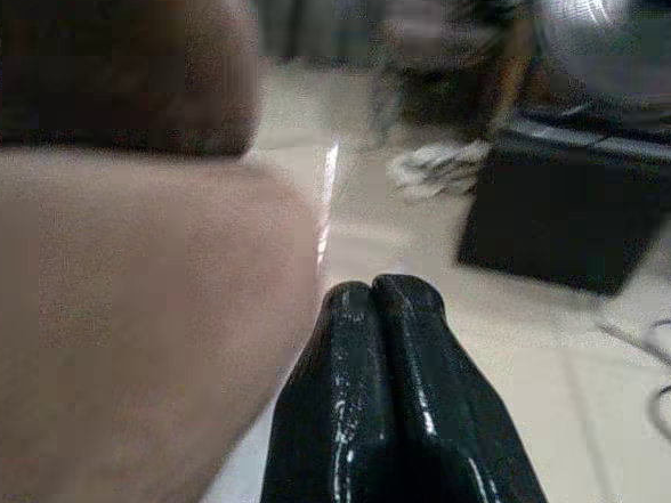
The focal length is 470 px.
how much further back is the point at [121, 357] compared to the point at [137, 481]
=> by 4.2cm
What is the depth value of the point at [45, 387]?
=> Looks like 27.2cm.
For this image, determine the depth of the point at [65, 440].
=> 25.6cm or so.
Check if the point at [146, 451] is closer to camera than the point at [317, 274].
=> Yes.
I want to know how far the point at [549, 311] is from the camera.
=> That's 102.5cm.
